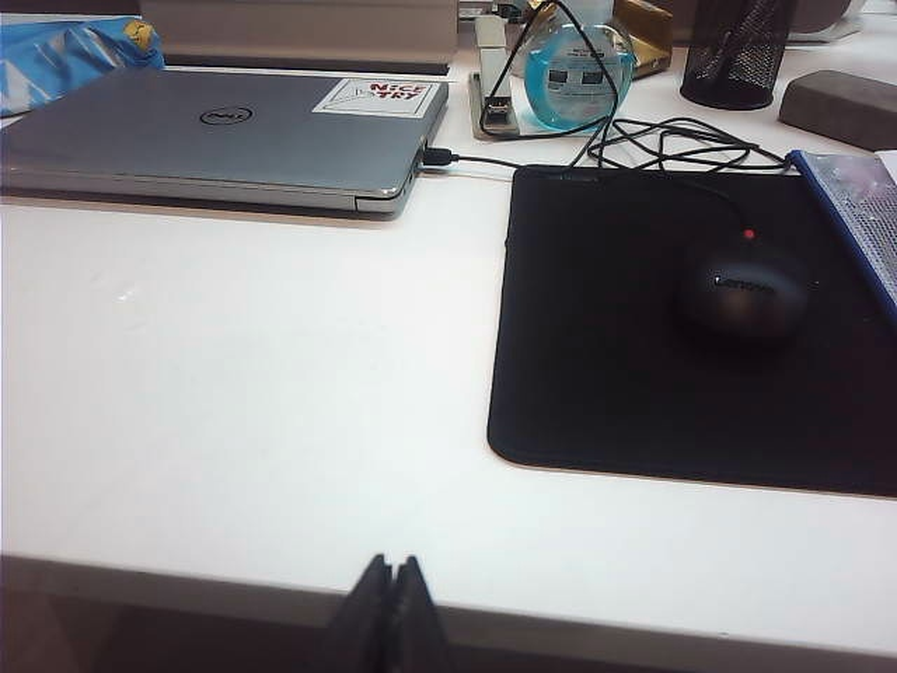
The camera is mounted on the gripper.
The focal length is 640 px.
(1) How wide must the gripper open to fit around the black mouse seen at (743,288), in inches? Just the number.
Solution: 2
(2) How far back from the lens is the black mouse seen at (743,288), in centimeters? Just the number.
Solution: 29
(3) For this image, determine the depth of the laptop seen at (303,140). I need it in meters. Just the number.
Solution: 0.47
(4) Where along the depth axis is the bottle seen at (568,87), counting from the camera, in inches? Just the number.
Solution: 20
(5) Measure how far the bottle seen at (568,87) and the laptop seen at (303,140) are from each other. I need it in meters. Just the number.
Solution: 0.21
